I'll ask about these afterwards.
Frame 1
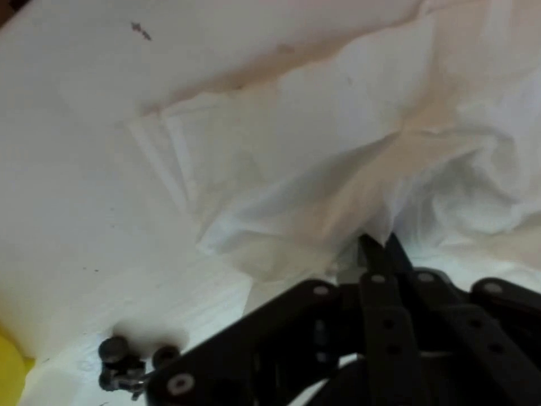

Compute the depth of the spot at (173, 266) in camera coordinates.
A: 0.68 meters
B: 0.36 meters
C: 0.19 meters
C
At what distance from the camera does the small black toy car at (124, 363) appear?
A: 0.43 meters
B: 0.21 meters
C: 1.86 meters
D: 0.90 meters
B
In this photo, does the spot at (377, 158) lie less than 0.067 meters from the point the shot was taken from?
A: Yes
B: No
B
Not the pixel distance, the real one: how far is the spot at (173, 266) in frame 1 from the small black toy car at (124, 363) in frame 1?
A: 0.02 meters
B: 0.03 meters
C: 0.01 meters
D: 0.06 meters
D
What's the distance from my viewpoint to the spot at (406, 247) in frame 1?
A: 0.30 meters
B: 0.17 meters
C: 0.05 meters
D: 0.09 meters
B
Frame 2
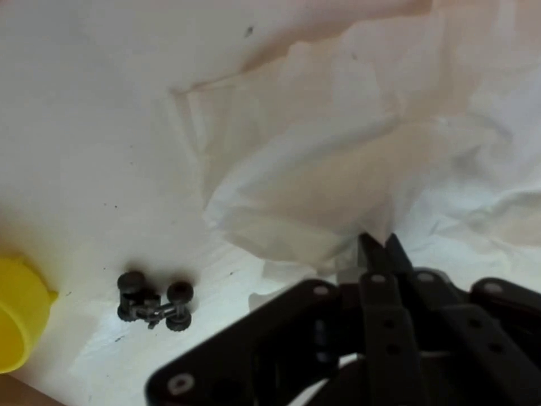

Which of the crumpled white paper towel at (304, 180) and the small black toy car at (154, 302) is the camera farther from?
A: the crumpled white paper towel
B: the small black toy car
B
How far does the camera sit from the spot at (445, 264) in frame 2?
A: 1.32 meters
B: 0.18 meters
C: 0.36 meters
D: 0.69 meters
B
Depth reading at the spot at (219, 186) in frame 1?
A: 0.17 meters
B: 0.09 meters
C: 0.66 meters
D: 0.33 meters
A
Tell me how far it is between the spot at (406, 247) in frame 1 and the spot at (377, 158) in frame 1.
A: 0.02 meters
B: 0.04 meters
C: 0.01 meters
B
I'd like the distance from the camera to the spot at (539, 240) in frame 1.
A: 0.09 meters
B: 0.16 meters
B
